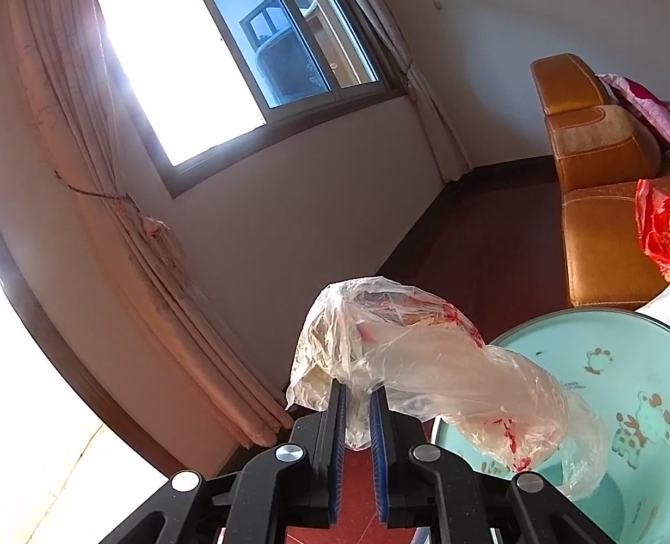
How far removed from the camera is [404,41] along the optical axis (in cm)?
194.0

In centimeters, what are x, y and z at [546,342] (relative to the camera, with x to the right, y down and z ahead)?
(18.5, 5.8, 24.8)

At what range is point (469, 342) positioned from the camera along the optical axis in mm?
128

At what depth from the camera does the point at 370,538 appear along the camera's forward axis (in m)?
0.628

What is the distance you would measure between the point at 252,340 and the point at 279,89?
3.709 ft

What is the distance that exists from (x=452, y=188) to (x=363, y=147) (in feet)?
3.182

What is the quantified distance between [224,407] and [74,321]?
0.479 meters

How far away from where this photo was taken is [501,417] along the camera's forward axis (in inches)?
4.59

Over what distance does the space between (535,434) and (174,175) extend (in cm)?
105.5

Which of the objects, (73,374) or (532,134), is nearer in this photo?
(73,374)

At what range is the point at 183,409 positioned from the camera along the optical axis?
839 millimetres

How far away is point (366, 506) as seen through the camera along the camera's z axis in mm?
719

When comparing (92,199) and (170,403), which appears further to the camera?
(170,403)

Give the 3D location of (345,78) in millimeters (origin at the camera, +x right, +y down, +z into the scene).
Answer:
(49, -1220, 1862)

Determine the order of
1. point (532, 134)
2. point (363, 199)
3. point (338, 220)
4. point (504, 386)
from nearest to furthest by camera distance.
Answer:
point (504, 386), point (338, 220), point (363, 199), point (532, 134)

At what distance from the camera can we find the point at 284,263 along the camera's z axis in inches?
48.22

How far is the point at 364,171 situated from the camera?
1.657m

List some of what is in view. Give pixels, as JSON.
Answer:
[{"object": "crumpled clear plastic bag", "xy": [426, 368]}]
